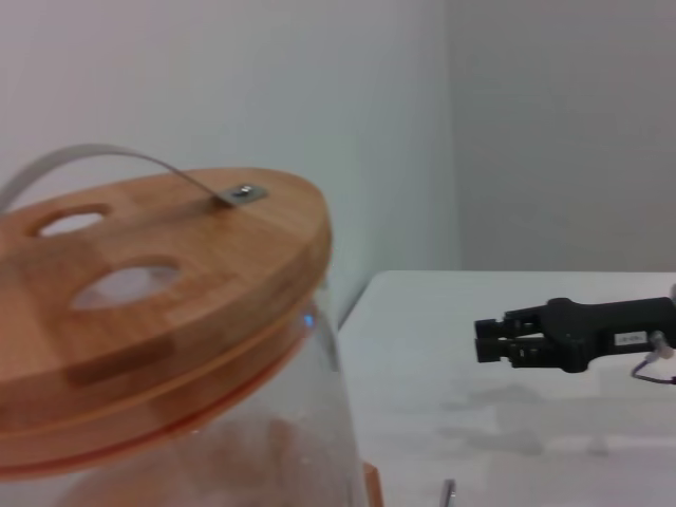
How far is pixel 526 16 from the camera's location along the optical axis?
1.008 metres

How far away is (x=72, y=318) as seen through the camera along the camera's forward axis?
162mm

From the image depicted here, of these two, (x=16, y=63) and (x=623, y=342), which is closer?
(x=16, y=63)

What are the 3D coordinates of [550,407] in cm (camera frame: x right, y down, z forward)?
(18.3, 12.5, 53.9)

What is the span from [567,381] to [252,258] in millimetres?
462

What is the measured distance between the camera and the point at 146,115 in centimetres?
42.0

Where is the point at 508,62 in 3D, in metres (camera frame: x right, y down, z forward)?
(0.286, -0.313, 1.045)

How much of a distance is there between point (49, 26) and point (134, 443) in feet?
0.903

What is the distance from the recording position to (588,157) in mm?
1066

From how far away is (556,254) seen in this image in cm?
115.6

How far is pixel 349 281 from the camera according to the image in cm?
73.7

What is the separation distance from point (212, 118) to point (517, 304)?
15.34 inches

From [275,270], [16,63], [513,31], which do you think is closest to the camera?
[275,270]

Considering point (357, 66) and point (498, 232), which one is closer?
point (357, 66)

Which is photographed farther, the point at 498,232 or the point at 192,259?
the point at 498,232

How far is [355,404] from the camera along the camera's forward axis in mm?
579

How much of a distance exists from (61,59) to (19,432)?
0.272 meters

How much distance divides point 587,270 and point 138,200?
1.047 m

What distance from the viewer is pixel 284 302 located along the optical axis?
172mm

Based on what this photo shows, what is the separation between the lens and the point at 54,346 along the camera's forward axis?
0.150m

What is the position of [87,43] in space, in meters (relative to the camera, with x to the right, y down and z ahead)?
(-0.140, -0.122, 0.373)

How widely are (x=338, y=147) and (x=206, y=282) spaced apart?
0.541 metres

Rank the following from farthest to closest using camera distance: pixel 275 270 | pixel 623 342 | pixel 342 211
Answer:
pixel 342 211
pixel 623 342
pixel 275 270
